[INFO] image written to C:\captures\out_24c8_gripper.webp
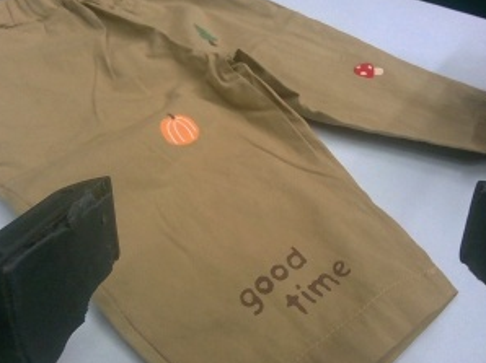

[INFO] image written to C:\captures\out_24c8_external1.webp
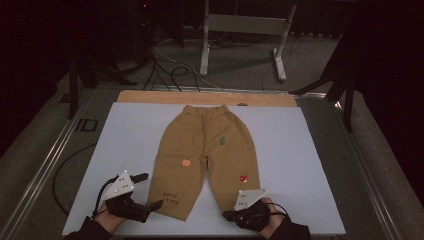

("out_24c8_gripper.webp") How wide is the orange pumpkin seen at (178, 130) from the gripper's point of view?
2.5 centimeters
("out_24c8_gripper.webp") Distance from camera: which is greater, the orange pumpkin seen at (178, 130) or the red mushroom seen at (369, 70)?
the red mushroom
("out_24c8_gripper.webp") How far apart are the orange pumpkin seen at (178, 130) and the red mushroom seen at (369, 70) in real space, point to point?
20.3 centimeters
